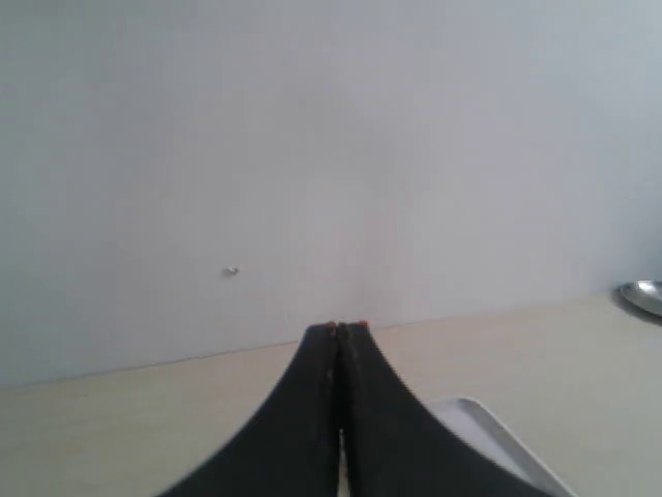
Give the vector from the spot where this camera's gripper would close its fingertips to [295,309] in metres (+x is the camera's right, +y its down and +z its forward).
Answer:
(-0.052, 0.094, 0.646)

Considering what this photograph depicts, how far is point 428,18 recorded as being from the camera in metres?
0.680

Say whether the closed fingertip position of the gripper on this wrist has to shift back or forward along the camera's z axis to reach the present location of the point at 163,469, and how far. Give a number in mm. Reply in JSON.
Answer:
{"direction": "forward", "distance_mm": 401}

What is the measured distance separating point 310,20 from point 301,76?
0.066 m

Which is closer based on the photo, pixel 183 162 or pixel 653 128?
pixel 183 162

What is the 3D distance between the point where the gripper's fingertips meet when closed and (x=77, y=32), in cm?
55.4

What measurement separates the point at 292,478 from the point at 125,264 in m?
0.640

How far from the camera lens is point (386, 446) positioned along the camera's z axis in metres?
0.069

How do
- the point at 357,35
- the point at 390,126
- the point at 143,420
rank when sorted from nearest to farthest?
the point at 143,420, the point at 357,35, the point at 390,126

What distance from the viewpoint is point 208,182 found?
65.6 centimetres

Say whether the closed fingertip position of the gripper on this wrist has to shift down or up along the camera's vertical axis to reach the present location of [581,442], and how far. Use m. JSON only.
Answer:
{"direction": "down", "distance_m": 0.215}

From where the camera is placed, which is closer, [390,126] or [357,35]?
[357,35]

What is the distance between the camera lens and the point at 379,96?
0.694m

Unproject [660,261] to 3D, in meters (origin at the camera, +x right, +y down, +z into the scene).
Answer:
(0.676, 0.073, 1.050)

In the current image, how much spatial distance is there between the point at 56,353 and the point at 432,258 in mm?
556

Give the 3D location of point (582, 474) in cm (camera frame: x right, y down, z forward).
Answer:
(26.4, 25.9, 53.5)

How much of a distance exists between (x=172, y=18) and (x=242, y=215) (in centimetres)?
25.4

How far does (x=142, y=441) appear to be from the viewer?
21.99 inches

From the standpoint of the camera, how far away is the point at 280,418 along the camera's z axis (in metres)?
0.078

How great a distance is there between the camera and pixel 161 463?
0.528 meters

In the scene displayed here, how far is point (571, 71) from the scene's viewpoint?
794mm

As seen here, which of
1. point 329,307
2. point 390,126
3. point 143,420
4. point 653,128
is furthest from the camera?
point 653,128

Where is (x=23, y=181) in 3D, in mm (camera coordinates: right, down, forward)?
(-342, -49, 576)

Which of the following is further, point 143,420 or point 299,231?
point 299,231

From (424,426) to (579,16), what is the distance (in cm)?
84.7

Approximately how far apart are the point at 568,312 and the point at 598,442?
0.382 meters

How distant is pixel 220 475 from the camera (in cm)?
6.3
